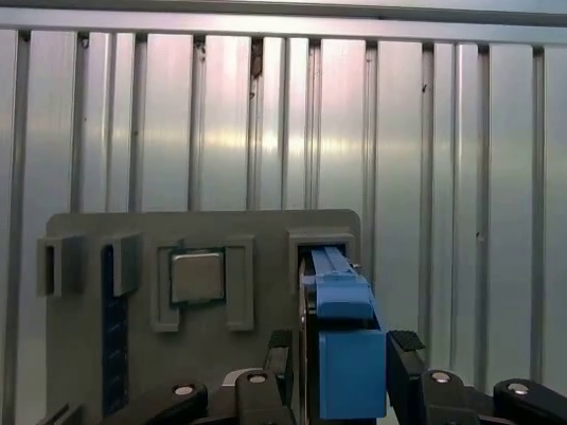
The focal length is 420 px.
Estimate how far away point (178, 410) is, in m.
0.098
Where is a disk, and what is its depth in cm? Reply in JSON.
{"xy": [348, 354], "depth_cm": 12.6}
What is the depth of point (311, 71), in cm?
29.6
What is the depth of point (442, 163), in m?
0.293
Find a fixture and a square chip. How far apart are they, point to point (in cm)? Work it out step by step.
Fixture: at (82, 234), depth ≈ 27.3 cm
Square chip: at (197, 278), depth ≈ 26.7 cm
Gap across the image ≈ 8.2 cm
Depth gap = 27.3 - 26.7 = 0.6 cm
Total distance = sqrt(gap across the image^2 + depth gap^2) = sqrt(8.2^2 + 0.6^2) = 8.2 cm
